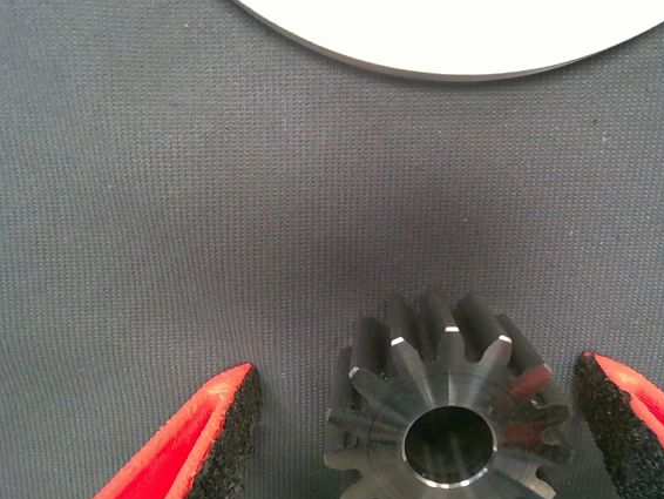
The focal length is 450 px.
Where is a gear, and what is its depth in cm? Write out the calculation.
Pixel: (447, 415)
Opposite edges: (327, 418), (567, 418)
Apparent size = 567 - 327 = 240 px
Actual size ≈ 4.1 cm
Depth = focal length × actual size / apparent size = 450 × 4.1 / 240 = 7.7 cm
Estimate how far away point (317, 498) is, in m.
0.106
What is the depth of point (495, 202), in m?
0.089
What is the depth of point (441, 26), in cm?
7.5
